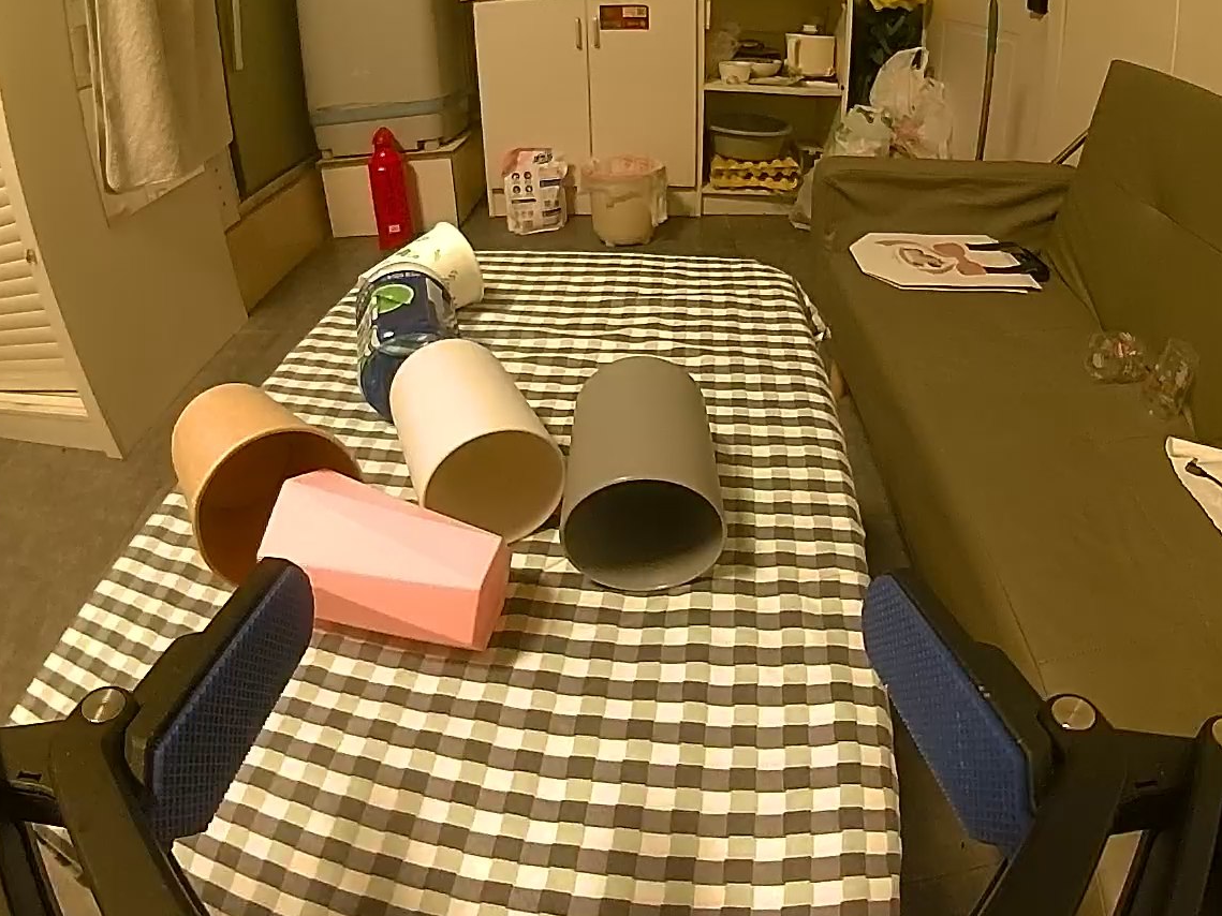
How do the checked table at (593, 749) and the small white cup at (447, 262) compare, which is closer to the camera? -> the checked table
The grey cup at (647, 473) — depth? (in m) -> 0.264 meters
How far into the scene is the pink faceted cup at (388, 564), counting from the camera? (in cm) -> 24.3 centimeters
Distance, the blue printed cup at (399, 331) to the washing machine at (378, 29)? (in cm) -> 181.1 centimeters
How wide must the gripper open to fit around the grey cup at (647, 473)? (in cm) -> 6.5 centimeters
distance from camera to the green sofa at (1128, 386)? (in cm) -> 72.9 centimeters
